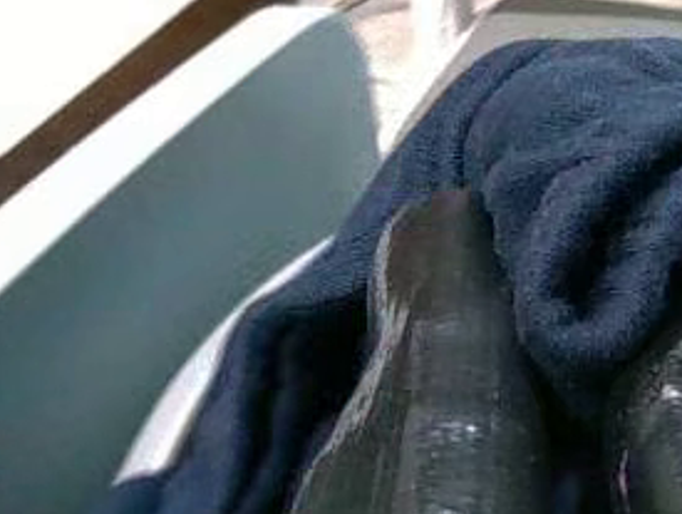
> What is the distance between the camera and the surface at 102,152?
349 mm.
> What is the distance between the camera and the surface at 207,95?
373 mm.
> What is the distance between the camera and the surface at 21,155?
764 mm.
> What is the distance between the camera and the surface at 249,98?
388 mm.
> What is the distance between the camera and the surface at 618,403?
65 mm.
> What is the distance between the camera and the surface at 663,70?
91 mm.
